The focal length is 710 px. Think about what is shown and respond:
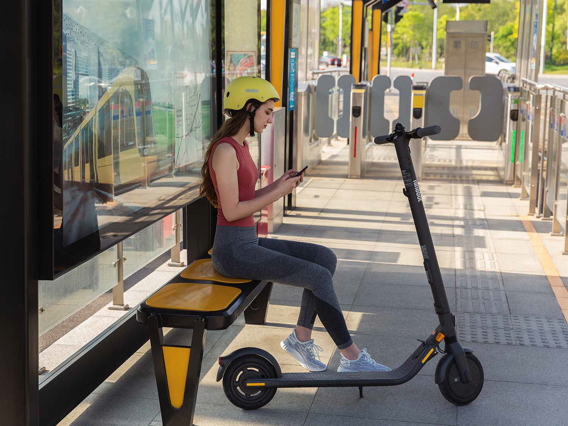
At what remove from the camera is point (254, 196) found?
342cm

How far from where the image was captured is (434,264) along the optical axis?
3.11m

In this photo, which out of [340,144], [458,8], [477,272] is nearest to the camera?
[477,272]

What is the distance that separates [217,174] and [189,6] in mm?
1181

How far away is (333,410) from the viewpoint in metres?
3.16

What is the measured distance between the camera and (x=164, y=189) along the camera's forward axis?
364 centimetres

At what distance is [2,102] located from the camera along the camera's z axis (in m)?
2.23

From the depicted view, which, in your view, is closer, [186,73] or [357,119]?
[186,73]

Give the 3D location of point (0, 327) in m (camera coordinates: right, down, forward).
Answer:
(-0.96, 0.39, 2.39)

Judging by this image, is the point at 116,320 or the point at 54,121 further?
the point at 116,320

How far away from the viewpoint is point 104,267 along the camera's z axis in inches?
156

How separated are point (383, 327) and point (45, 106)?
8.47ft

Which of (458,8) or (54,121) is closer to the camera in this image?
(54,121)

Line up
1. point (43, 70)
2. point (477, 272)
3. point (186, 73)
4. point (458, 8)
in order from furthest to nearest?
point (458, 8) > point (477, 272) > point (186, 73) > point (43, 70)

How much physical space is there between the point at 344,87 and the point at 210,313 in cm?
817

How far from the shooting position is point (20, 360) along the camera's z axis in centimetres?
240

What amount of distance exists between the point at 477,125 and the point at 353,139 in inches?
73.2

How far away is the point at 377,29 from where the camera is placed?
16.3 meters

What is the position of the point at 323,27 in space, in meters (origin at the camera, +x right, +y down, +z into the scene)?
(3.49, -16.61, 63.12)

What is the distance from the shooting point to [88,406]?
3.18 meters

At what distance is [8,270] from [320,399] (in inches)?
62.0

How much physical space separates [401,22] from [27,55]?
59219 mm

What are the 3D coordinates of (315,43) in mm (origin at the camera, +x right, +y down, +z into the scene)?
(707, -3744, 15625)
